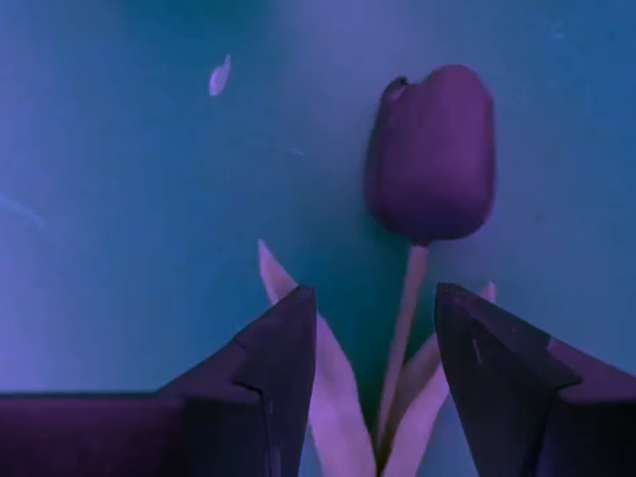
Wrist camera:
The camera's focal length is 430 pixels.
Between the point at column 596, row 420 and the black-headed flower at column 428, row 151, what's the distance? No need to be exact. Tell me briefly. Estimated: 0.07 m.
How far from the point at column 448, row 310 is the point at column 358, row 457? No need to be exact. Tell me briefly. Just about 0.05 m.
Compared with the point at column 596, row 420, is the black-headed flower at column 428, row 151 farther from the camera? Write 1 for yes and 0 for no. 1
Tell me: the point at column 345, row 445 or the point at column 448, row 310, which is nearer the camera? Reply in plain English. The point at column 448, row 310, by the look of it.
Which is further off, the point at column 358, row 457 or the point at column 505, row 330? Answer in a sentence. The farther one is the point at column 358, row 457.
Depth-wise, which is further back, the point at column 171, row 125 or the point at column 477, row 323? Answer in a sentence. The point at column 171, row 125 is the more distant one.
